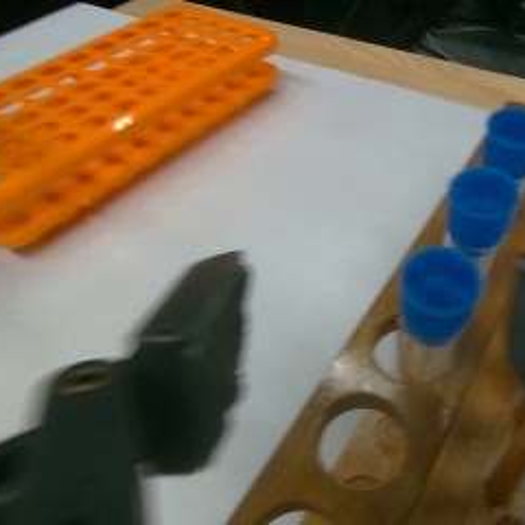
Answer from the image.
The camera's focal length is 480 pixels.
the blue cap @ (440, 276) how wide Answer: 1.5 cm.
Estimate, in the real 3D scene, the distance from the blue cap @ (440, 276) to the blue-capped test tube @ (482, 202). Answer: 2.8 cm.
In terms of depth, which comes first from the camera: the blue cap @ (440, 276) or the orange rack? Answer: The blue cap.
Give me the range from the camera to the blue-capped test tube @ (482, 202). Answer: 11.4 cm.
